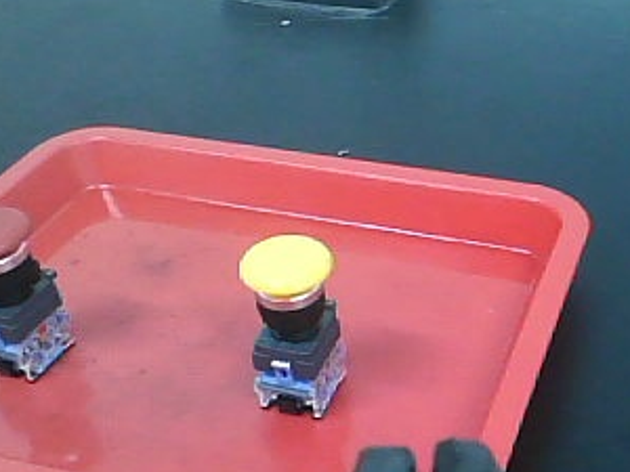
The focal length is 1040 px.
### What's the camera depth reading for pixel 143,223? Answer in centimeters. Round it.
Estimated at 61 cm.

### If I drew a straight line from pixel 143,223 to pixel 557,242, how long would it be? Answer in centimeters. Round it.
About 24 cm apart.

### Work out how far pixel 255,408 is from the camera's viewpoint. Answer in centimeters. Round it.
About 47 cm.

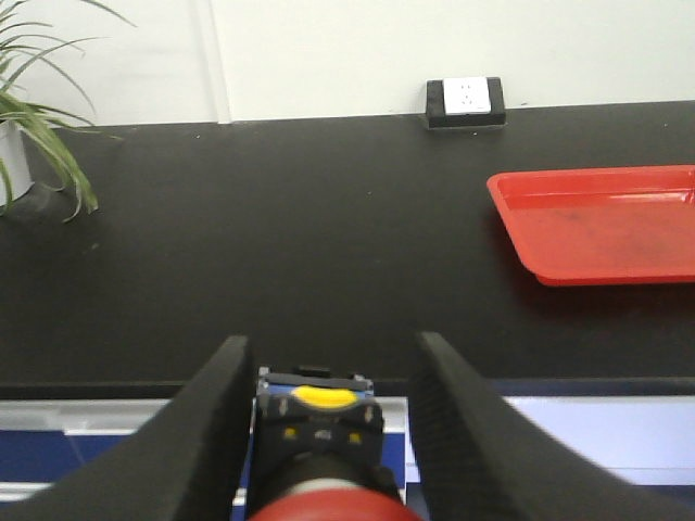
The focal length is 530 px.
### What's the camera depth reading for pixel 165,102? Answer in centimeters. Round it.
Estimated at 115 cm.

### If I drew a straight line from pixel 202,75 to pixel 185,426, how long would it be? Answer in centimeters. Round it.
About 112 cm apart.

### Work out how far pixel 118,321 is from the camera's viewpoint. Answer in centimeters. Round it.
About 62 cm.

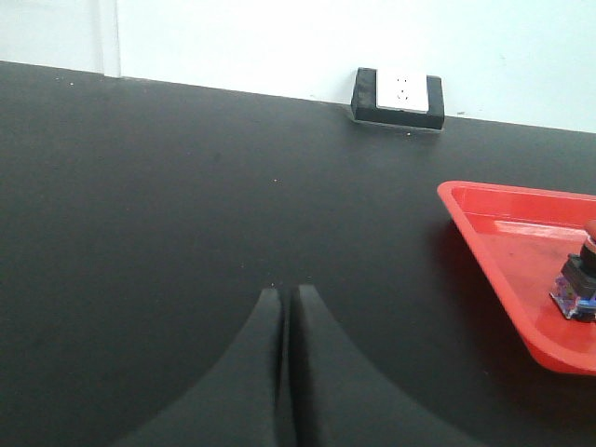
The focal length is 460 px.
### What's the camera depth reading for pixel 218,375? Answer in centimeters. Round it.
Estimated at 8 cm.

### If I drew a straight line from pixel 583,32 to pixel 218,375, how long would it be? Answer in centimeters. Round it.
About 92 cm apart.

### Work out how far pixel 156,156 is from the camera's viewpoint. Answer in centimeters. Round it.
About 55 cm.

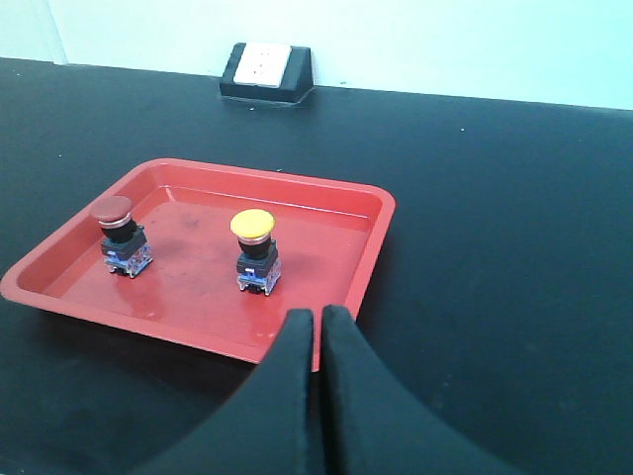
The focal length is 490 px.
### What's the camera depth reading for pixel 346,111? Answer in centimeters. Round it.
Estimated at 80 cm.

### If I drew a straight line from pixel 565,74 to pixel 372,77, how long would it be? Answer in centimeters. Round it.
About 30 cm apart.

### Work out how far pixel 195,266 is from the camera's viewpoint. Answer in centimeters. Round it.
About 50 cm.

